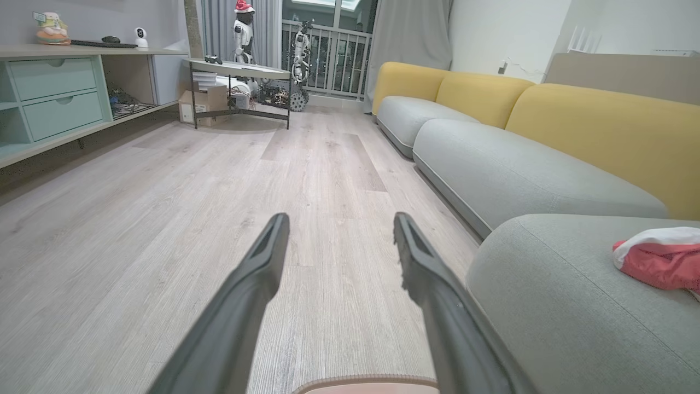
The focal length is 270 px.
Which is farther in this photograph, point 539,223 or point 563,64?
point 563,64

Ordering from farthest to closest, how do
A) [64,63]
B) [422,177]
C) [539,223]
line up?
[422,177], [64,63], [539,223]

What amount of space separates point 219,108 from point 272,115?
0.416 m

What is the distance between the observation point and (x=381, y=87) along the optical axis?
9.341 feet

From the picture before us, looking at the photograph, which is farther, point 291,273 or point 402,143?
point 402,143

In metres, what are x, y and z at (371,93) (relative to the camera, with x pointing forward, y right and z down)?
(3.447, 0.302, -1.216)

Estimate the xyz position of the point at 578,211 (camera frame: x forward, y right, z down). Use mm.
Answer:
(770, 686, 72)

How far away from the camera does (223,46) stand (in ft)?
9.647

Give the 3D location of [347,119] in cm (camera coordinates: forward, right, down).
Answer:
(294.6, -0.7, -74.9)

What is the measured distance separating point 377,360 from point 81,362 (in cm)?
60.8

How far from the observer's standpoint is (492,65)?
244.7 centimetres

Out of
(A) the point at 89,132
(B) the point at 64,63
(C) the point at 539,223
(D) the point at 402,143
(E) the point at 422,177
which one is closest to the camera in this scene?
(C) the point at 539,223

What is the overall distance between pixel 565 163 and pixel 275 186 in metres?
1.252

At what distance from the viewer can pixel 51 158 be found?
1240 mm

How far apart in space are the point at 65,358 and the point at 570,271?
980 mm

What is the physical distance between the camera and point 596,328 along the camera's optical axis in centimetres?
38.2

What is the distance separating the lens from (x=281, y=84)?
10.116 ft

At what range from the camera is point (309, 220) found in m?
1.075

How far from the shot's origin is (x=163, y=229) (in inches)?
35.37

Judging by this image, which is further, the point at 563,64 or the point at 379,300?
the point at 563,64

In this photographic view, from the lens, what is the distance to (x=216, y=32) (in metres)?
2.880

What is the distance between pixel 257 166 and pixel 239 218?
0.529 meters

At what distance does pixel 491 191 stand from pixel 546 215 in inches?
15.85
